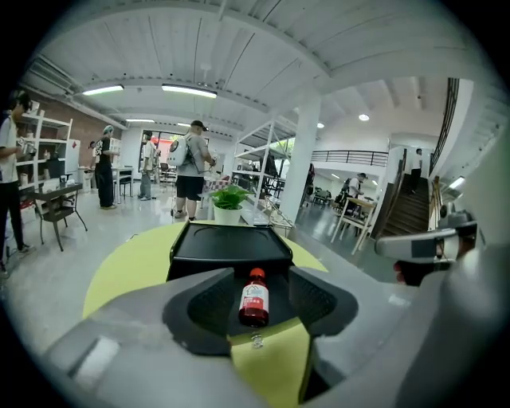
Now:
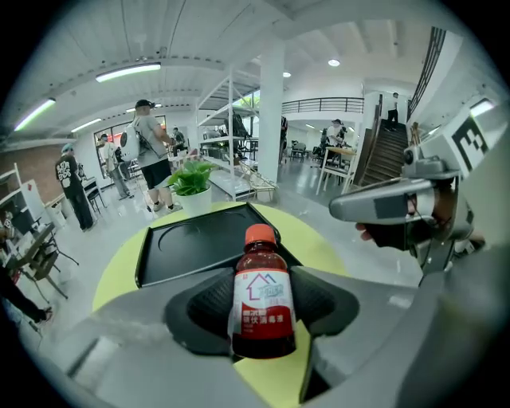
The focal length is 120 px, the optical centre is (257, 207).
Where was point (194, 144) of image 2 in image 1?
[227, 171]
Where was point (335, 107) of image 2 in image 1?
[361, 161]
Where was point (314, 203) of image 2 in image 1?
[327, 250]
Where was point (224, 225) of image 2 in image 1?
[249, 237]
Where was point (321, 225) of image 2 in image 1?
[331, 272]
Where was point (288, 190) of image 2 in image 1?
[304, 233]
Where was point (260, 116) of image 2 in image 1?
[291, 161]
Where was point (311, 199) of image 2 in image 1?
[325, 245]
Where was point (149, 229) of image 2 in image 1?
[188, 222]
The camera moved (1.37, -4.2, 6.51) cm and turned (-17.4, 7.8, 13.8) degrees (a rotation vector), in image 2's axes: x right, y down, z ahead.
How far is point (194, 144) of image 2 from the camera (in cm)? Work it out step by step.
Match in image 1: (227, 171)
Lens distortion: too large to triangulate
Estimated depth ≈ 417.3 cm
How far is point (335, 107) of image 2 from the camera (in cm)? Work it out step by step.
Match in image 1: (361, 161)
Lens distortion: too large to triangulate
Estimated depth ≈ 360.3 cm
